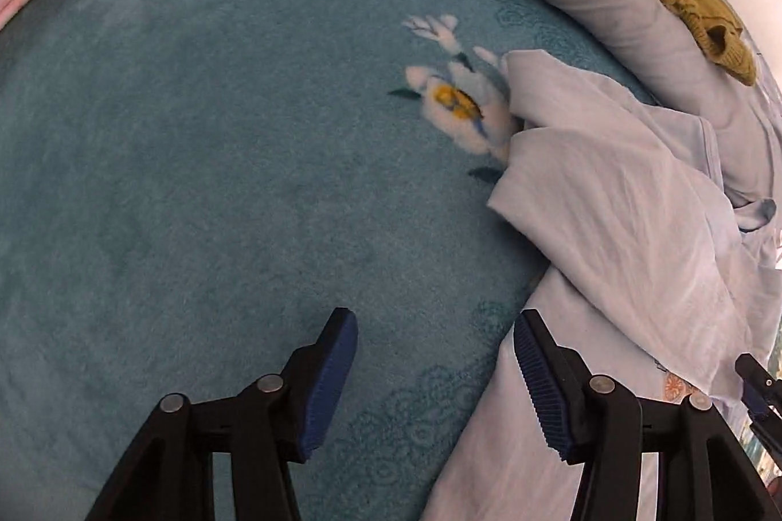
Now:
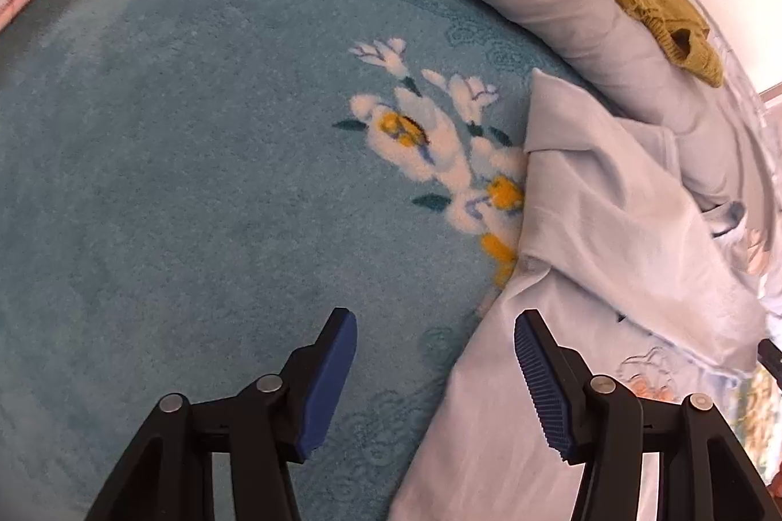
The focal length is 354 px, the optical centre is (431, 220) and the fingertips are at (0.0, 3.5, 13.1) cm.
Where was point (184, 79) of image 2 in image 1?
[233, 40]
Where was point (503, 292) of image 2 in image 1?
[549, 269]
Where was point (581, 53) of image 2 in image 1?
[623, 42]
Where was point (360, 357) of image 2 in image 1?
[411, 329]
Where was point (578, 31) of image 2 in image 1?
[621, 21]
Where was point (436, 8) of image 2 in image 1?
out of view
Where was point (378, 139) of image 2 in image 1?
[433, 110]
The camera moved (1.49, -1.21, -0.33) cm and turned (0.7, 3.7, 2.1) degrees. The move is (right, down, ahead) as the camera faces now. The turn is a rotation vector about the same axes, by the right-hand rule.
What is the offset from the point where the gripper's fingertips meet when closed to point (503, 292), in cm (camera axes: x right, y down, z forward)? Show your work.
Match in image 1: (549, 269)
Lens distortion: too large to triangulate
Estimated depth ~ 17.3 cm
Right of the camera = (x - centre x) * depth / focal length = (503 - 431) * 17.3 / 354 = 3.5 cm
Down from the camera = (y - centre y) * depth / focal length = (292 - 220) * 17.3 / 354 = 3.5 cm
Offset = (right, down, depth) - fingertips = (3.5, 3.5, 17.3) - (0.0, 3.5, 13.1) = (3.5, 0.0, 4.2) cm
Would the fingertips close on that exact spot? no
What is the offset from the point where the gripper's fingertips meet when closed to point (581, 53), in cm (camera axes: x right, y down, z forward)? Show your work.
Match in image 1: (623, 42)
Lens distortion: too large to triangulate
Estimated depth ~ 25.7 cm
Right of the camera ~ 12.8 cm
Down from the camera ~ -14.2 cm
Offset = (right, down, depth) - fingertips = (12.8, -14.2, 25.7) - (0.0, 3.5, 13.1) = (12.8, -17.7, 12.6) cm
Would the fingertips close on that exact spot? no
